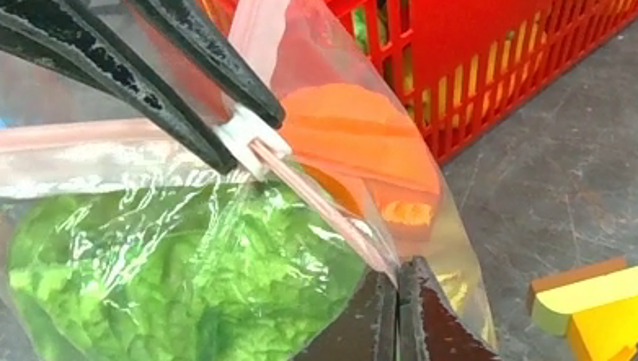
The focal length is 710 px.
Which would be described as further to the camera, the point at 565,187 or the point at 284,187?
the point at 565,187

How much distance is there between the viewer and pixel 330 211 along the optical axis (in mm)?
151

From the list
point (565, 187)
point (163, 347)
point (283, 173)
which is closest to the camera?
point (283, 173)

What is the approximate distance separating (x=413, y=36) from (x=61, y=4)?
28.5 cm

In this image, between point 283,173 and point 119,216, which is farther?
point 119,216

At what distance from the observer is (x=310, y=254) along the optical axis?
0.528 feet

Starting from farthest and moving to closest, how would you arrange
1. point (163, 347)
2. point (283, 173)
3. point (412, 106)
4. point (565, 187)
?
point (565, 187)
point (412, 106)
point (163, 347)
point (283, 173)

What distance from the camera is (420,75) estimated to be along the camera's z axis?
16.62 inches

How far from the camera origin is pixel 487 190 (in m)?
0.520

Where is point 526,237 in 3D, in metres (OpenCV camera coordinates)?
(0.148, 0.041, 0.489)

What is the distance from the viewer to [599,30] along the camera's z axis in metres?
0.561

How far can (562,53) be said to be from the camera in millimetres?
544

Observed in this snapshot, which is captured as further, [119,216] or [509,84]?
[509,84]

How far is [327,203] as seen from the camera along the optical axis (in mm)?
150

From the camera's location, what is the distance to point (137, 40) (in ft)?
0.466

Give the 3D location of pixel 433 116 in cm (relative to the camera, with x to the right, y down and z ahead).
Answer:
(7.8, -4.3, 47.0)

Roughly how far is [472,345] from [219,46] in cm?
7.7

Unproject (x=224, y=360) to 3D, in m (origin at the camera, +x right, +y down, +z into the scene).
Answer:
(-0.022, 0.044, 0.175)

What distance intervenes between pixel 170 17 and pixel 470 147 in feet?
1.437

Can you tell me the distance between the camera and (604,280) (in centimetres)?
42.4

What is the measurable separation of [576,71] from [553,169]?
11.2 centimetres

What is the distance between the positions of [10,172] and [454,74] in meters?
0.322
